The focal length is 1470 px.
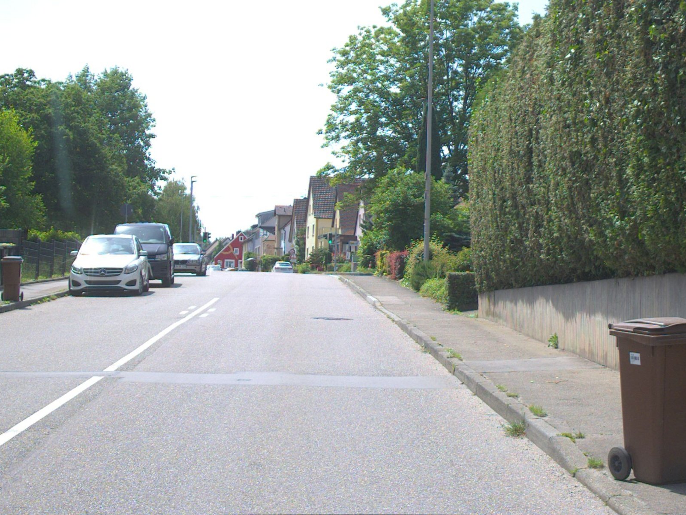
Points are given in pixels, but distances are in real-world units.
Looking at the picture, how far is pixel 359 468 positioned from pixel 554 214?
8755mm

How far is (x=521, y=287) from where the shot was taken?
75.4ft

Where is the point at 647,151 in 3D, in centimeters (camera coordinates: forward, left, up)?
(1234, -255, 88)

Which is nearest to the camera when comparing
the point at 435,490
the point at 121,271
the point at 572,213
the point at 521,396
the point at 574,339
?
the point at 435,490

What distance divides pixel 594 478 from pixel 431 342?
475 inches

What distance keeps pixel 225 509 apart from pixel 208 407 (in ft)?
15.7

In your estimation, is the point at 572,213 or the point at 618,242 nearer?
the point at 618,242

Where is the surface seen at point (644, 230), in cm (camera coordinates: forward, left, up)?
(1310, -269, 24)

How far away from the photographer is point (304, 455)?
10159 mm

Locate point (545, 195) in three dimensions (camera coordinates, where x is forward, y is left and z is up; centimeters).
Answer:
(1848, -254, 78)

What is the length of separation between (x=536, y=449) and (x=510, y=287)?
13.6 m

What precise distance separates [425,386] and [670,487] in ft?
21.7

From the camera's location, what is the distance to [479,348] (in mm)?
18675

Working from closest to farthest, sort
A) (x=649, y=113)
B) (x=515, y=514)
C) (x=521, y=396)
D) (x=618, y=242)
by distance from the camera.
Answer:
(x=515, y=514)
(x=649, y=113)
(x=521, y=396)
(x=618, y=242)

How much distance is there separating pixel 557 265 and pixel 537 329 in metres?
2.36

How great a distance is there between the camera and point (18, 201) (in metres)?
49.3

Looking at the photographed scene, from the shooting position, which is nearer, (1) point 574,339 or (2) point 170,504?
(2) point 170,504

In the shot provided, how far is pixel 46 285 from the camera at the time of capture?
37.6m

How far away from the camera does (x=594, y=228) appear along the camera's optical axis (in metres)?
15.6

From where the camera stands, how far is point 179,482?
9065mm

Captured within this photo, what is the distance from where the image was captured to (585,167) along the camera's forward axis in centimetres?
1519

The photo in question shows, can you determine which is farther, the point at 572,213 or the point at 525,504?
the point at 572,213

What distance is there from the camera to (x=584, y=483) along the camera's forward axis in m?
9.24
